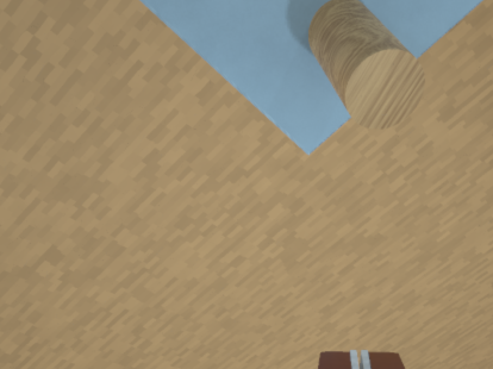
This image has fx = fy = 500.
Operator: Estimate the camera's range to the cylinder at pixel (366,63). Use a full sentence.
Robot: The cylinder at pixel (366,63) appears at a camera distance of 18.9cm.
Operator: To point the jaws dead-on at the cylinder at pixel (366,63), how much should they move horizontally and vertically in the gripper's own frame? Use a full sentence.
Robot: To line the gripper up with the cylinder at pixel (366,63), it should move 1.2cm right and 3.6cm up.
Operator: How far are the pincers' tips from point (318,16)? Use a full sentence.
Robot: Distance from the claw tips to point (318,16) is estimated at 19.0cm.
